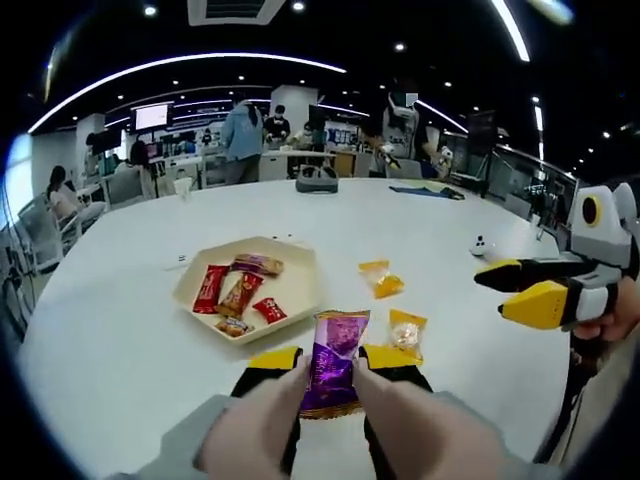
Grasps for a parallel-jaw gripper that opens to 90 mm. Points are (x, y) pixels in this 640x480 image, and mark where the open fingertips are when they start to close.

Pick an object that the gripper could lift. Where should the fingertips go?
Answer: [[355, 268], [402, 292]]

